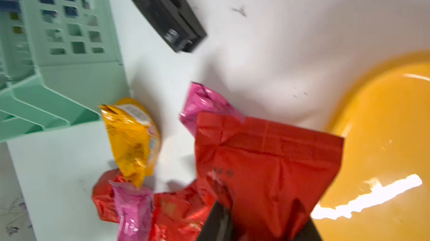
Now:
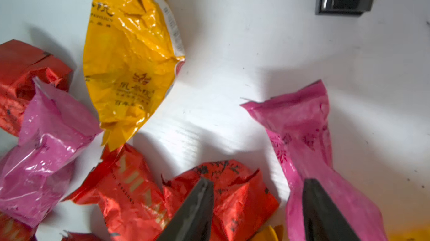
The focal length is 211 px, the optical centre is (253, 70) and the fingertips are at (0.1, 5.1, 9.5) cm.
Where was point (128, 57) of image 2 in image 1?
[129, 140]
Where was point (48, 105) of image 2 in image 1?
[119, 190]
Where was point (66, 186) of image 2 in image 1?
[145, 231]
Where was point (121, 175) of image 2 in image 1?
[163, 208]
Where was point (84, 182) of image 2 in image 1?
[151, 226]
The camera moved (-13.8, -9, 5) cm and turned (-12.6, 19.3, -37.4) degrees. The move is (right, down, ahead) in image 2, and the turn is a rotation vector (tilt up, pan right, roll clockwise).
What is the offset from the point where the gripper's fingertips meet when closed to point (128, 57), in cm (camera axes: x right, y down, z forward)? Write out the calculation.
In image 1: (129, 140)
Lens distortion: small
Corrected for the turn = (129, 140) rotated by (12.6, -19.3, 37.4) degrees = (0, -37)
Disparity in x = 0 - 128 = -128 px
Pixels from centre = 0 - 253 = -253 px
Depth = (focal length × move right - pixels from centre × move ahead) / disparity = (211 × (-13.8) - (-253) × 5) / (-128) = (-2911.8 - (-1265)) / (-128) = -1646.8 / (-128) = 12.9 cm
Right of the camera = (x - centre x) × depth / focal length = (128 - 253) × 12.9 / 211 = -7.6 cm
Down from the camera = (y - centre y) × depth / focal length = (57 - 70) × 12.9 / 211 = -0.8 cm
Offset = (right, down, depth) - fingertips = (-7.6, -0.8, 12.9) - (0.1, 5.1, 9.5) = (-7.7, -5.9, 3.4) cm
Between the fingers? no
